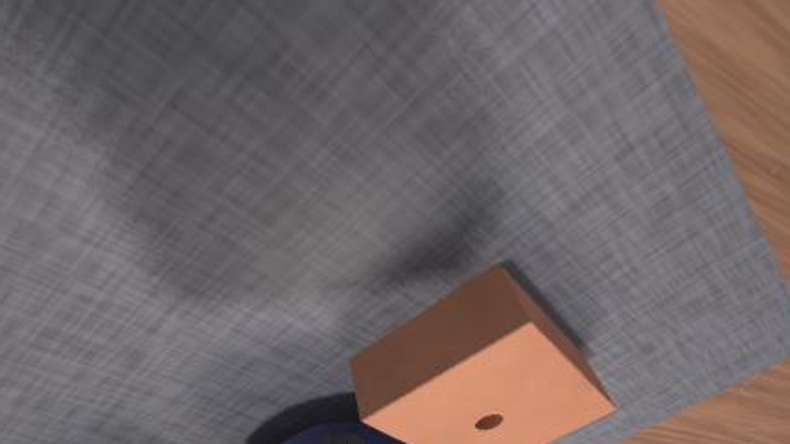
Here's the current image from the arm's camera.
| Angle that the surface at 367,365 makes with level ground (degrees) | 90 |
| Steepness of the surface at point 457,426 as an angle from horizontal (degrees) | 0 |
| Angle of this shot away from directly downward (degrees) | 40 |
